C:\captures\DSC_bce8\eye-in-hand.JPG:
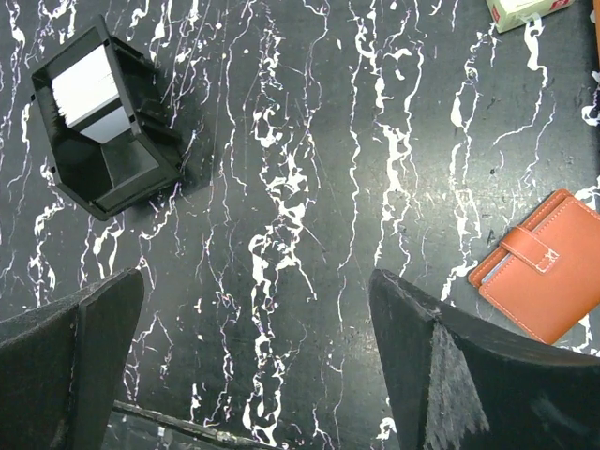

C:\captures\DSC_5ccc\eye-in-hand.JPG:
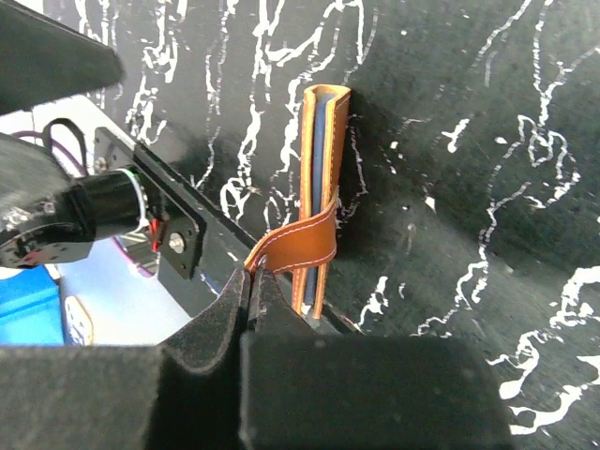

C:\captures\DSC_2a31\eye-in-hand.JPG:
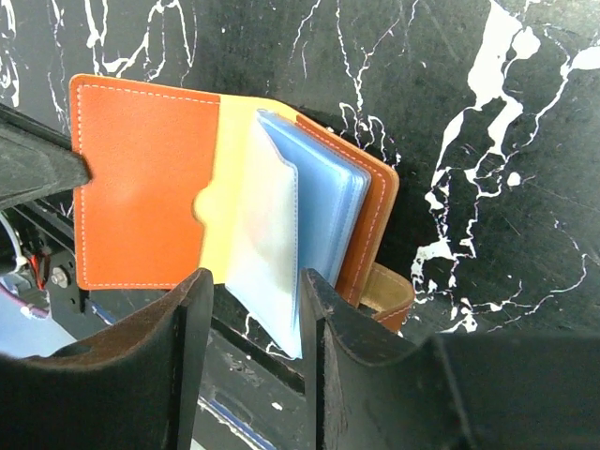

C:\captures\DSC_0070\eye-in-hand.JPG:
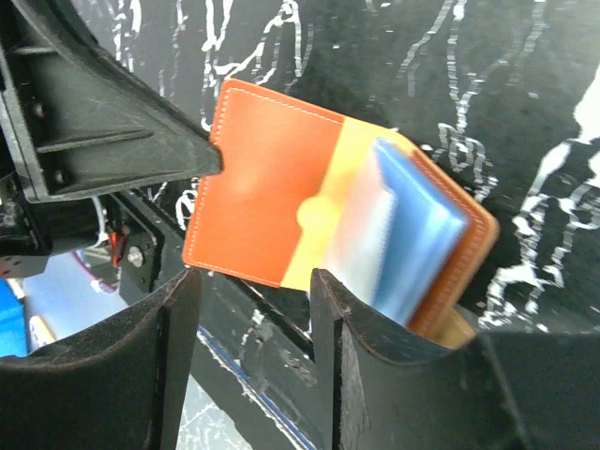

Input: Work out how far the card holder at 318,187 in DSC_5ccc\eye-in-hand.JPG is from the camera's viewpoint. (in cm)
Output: About 17.8 cm from the camera.
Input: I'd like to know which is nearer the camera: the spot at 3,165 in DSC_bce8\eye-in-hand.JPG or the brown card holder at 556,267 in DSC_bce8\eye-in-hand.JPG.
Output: Going with the brown card holder at 556,267 in DSC_bce8\eye-in-hand.JPG.
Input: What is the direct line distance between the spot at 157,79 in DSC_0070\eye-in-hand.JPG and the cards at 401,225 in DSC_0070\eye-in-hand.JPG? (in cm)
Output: About 22.4 cm, straight-line.
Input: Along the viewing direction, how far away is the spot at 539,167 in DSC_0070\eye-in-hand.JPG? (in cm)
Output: I'd estimate 16.1 cm.
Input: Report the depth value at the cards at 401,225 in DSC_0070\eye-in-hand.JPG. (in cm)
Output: Maybe 16.8 cm.
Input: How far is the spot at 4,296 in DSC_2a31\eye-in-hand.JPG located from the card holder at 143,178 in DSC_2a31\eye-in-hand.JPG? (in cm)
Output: 38.3 cm or so.
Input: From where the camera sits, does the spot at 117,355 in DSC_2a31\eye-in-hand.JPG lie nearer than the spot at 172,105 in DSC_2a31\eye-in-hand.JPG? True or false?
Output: true
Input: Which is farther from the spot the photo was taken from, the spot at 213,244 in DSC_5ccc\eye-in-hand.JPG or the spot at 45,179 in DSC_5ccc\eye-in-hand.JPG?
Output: The spot at 213,244 in DSC_5ccc\eye-in-hand.JPG, by depth.
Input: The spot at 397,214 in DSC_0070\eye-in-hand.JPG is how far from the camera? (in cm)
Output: 17.1 cm.
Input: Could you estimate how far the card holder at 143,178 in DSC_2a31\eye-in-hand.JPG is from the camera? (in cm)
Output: About 17.3 cm.
